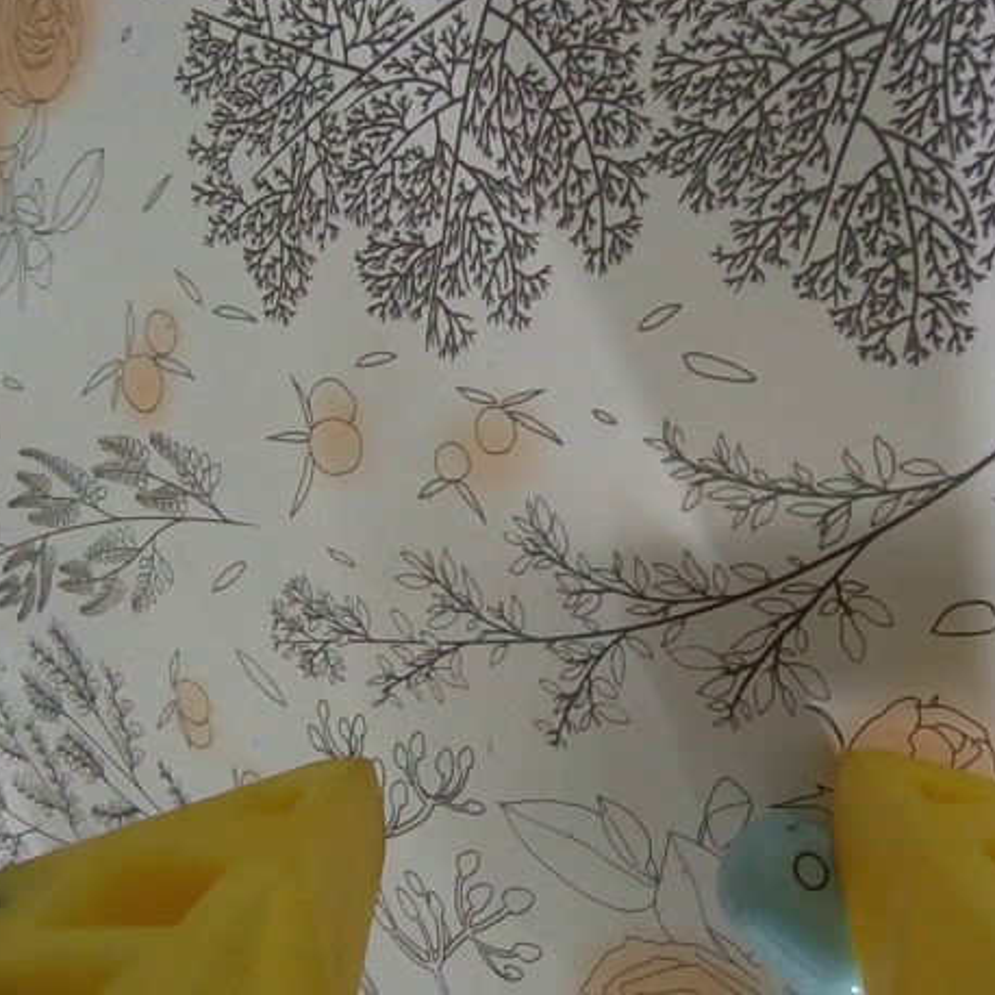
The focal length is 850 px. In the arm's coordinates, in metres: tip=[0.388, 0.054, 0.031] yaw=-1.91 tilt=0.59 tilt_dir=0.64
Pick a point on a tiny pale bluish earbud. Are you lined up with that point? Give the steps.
Tiny pale bluish earbud: at (776, 880)
Spot straight below the gripper: (678, 730)
Gap right in the image ≈ 0.016 m
Gap up in the image ≈ -0.011 m
Image right, in the arm's axes = (cos(yaw), sin(yaw)) = (cos(-1.91), sin(-1.91)) = (-0.333, -0.943)
Image up, in the arm's axes = (-sin(yaw), cos(yaw)) = (0.943, -0.333)
Move = gap right · image right + gap up · image up = 0.016 · (-0.333, -0.943) + (-0.011) · (0.943, -0.333) = (-0.016, -0.011) m
Goal = tip + move = (0.388, 0.054) + (-0.016, -0.011) = (0.372, 0.043) m
Length of the move = √((-0.016)² + (-0.011)²) = 0.019 m
Lined up (within 0.02 m)? 0.019 < 0.02, so yes
